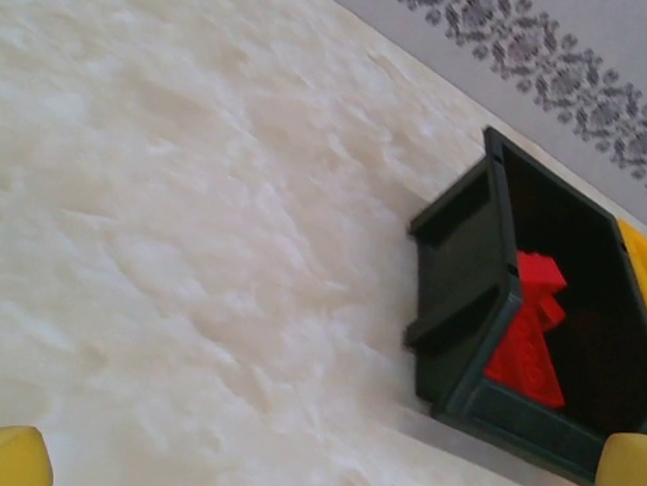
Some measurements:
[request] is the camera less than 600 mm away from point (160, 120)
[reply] yes
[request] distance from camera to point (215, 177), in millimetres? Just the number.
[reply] 301
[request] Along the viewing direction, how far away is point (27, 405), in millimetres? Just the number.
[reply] 185
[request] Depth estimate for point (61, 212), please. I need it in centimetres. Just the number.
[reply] 23.6
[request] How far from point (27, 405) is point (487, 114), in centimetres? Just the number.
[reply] 51.7
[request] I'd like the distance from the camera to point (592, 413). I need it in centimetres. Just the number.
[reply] 30.8
